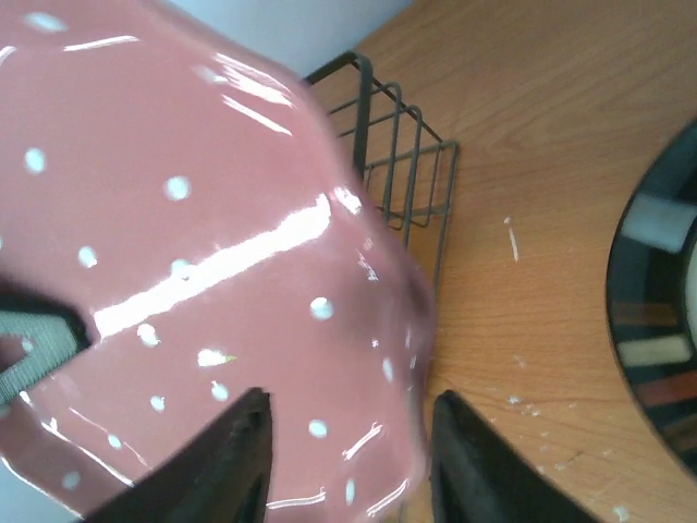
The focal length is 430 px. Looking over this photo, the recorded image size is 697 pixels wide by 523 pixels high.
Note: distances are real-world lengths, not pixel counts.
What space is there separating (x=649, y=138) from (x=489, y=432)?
251 millimetres

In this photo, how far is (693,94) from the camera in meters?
0.233

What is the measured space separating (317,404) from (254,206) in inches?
2.56

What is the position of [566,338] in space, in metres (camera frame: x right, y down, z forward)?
(0.135, 0.049, 0.262)

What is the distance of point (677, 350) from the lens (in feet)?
0.664

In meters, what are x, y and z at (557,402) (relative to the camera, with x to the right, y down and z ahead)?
(0.128, 0.088, 0.259)

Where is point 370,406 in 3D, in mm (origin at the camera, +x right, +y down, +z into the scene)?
(7, 45, 129)

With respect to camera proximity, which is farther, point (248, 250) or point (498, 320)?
point (498, 320)

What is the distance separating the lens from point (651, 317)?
21.0cm

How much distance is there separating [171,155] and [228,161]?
0.017 metres

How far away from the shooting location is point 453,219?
0.349m

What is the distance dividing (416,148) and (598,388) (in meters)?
0.199

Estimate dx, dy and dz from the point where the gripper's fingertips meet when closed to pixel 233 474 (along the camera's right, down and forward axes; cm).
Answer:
(-1.9, 0.0, -3.1)

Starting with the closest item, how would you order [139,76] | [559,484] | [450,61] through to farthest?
1. [139,76]
2. [559,484]
3. [450,61]

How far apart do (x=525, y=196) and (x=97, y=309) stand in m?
0.271

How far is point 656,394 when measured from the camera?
20.1cm

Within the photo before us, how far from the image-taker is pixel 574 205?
27.3 cm

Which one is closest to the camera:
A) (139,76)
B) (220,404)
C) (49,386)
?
(139,76)

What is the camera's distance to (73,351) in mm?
153

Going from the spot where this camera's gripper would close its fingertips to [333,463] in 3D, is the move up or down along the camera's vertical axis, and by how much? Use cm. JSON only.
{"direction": "down", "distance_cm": 3.5}

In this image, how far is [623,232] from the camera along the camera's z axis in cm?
22.2

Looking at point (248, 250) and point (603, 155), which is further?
point (603, 155)

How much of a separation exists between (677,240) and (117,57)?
250 millimetres

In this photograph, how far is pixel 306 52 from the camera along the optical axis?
0.551 meters

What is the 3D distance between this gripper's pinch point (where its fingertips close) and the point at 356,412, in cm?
3.9

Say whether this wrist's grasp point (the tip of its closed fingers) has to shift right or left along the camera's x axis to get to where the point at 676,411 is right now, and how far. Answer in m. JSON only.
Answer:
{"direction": "right", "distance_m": 0.151}

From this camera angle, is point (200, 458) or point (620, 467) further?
point (620, 467)
